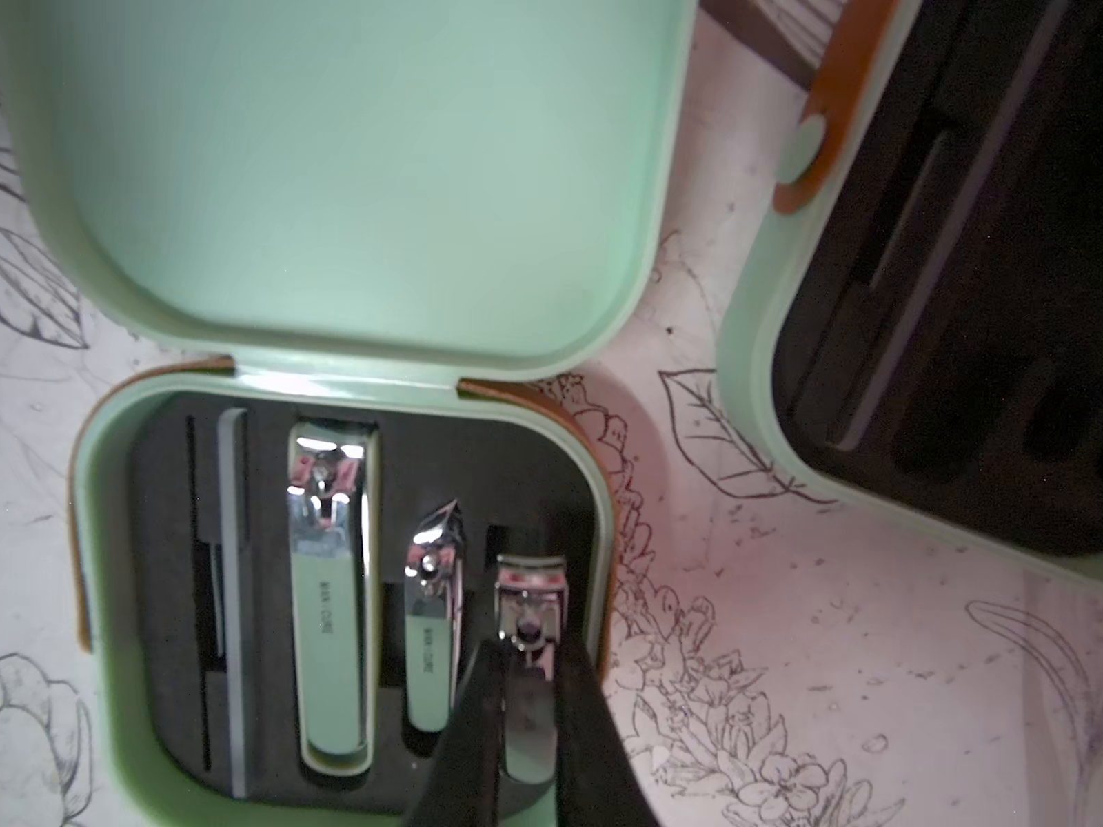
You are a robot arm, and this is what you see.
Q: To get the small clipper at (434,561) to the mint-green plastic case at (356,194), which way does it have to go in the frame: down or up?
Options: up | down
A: up
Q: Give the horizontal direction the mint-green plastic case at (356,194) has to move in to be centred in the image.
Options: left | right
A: right
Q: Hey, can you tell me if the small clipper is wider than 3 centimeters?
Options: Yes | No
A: No
